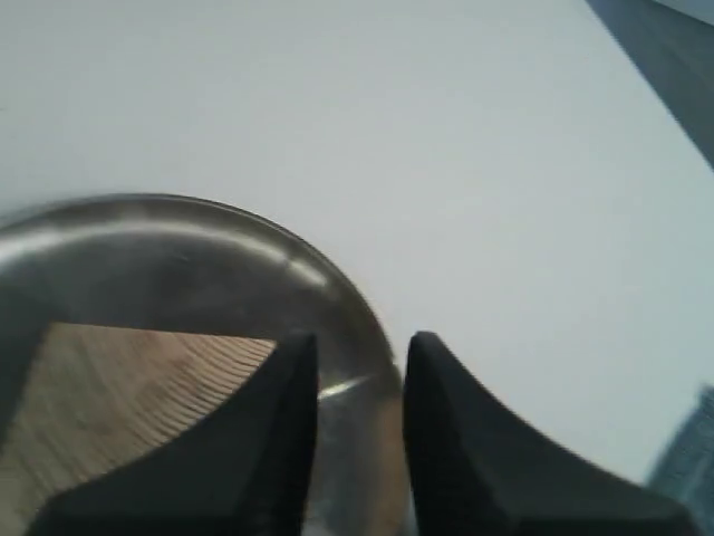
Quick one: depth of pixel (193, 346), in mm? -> 205 millimetres
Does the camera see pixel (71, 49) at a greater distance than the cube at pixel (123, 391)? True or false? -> True
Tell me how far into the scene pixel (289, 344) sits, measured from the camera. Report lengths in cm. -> 10.7 centimetres
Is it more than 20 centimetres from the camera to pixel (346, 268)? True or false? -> True
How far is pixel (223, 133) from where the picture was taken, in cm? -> 36.5 centimetres
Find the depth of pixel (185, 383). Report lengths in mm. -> 198 millimetres
